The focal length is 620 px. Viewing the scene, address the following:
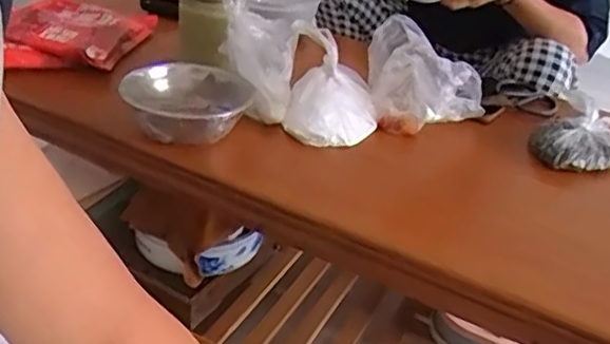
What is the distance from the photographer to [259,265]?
1152mm

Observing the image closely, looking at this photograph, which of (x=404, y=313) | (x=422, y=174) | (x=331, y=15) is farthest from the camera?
(x=331, y=15)

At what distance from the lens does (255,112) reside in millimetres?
847

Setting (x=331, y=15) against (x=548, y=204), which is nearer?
(x=548, y=204)

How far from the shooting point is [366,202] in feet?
2.571

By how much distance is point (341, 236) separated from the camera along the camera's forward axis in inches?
26.61

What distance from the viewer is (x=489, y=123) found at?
0.901 m

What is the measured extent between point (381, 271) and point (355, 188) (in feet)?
0.500

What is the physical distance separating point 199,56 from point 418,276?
492 mm

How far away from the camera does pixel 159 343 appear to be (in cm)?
27.6

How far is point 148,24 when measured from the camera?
1079 millimetres

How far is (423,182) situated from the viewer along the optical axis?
2.699 feet

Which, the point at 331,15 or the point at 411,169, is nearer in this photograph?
the point at 411,169

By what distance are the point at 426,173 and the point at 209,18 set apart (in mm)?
386

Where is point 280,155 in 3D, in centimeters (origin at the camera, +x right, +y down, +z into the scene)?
(-3.3, -2.2, 81.7)

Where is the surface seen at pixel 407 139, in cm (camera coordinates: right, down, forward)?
(14.3, -4.5, 86.1)

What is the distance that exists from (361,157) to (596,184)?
310 millimetres

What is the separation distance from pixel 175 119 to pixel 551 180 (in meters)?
0.488

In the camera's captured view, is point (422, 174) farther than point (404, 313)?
No

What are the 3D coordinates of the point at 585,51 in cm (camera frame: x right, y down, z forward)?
(54.5, -23.5, 120.6)

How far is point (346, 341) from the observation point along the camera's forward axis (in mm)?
1091

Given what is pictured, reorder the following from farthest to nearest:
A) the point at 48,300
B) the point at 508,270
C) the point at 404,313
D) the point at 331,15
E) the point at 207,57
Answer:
1. the point at 331,15
2. the point at 404,313
3. the point at 207,57
4. the point at 508,270
5. the point at 48,300

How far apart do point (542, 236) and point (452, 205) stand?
11.8 centimetres
